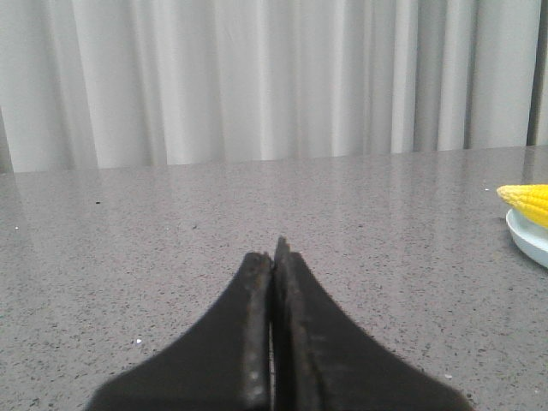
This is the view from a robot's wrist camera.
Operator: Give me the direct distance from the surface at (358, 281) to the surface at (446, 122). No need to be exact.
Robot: 53 cm
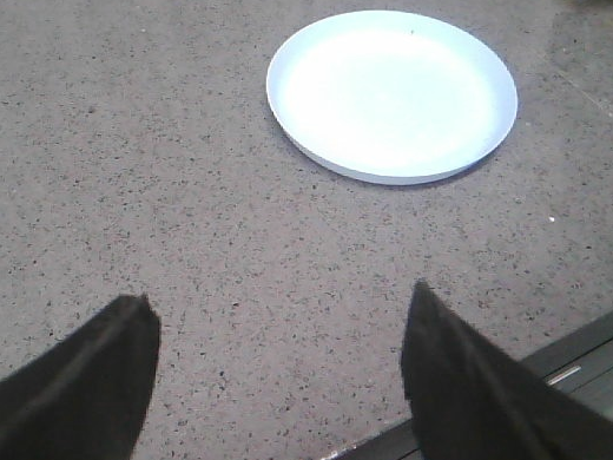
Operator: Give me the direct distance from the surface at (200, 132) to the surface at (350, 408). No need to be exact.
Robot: 22 cm
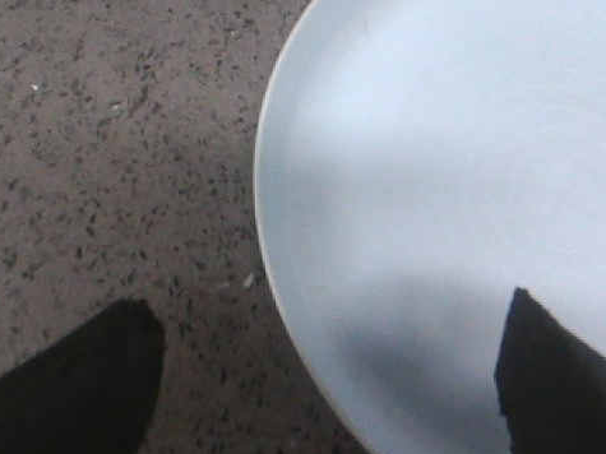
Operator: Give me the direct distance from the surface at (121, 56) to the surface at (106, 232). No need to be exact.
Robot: 6 cm
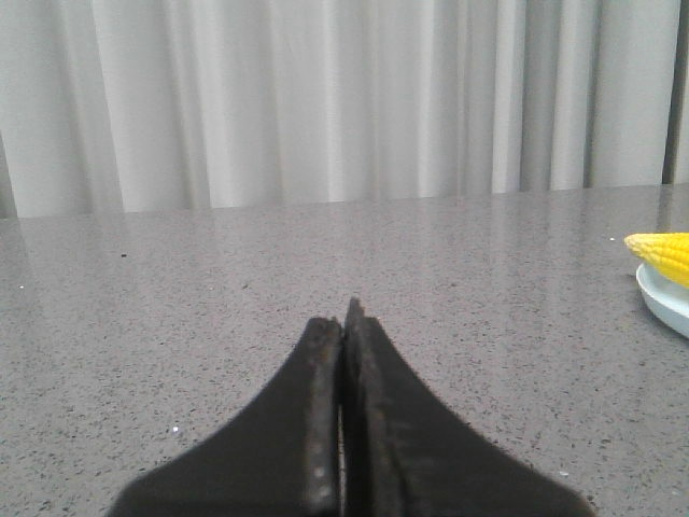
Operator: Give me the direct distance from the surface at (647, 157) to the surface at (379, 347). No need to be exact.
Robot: 79 cm
